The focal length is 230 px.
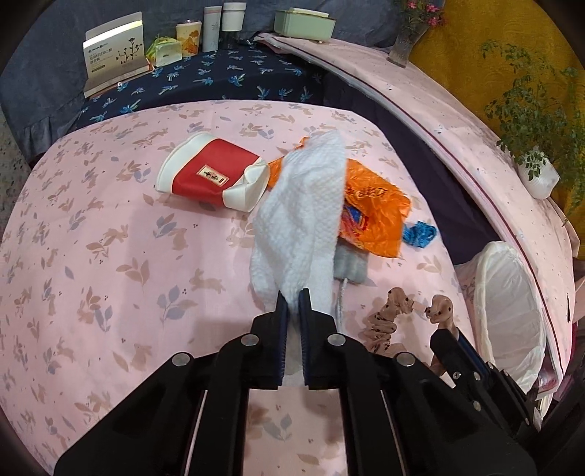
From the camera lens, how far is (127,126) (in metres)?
0.247

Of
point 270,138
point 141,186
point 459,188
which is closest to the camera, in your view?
point 141,186

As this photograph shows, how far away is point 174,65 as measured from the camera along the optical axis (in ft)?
1.488

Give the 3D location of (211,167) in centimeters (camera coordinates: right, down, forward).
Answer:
(-7.3, -6.3, 18.6)

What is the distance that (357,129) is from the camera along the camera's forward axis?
0.322 m

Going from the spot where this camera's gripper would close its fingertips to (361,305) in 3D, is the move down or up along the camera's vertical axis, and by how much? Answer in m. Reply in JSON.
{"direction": "down", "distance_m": 0.023}

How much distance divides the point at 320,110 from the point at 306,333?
0.353m

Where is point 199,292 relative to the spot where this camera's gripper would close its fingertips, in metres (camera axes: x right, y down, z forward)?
(-0.073, 0.007, 0.029)

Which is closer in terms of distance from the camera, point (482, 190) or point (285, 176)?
point (285, 176)

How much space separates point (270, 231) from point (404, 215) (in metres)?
0.128

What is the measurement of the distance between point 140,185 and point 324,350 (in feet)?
0.772

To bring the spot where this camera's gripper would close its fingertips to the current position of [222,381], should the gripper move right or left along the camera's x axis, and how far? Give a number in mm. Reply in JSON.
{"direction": "left", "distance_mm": 22}

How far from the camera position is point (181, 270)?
16.6 centimetres

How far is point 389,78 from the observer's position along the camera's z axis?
18.82 inches

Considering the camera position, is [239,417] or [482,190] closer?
[239,417]

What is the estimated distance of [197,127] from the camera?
25.5 centimetres

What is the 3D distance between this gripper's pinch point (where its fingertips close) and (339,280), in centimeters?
6.9

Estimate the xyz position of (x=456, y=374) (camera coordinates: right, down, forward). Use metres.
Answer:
(0.100, 0.084, 0.091)

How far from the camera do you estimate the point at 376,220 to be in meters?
0.195

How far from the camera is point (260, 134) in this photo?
26.7 centimetres

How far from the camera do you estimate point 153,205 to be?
0.188 m

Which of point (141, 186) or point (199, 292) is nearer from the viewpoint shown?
point (199, 292)

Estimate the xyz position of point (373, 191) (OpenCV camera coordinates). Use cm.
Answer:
(7.5, -4.3, 19.9)

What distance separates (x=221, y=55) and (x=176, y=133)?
553mm

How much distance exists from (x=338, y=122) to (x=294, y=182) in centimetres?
24.7

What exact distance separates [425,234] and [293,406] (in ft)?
0.661

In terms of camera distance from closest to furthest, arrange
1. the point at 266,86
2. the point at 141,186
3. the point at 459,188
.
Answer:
the point at 141,186 < the point at 459,188 < the point at 266,86
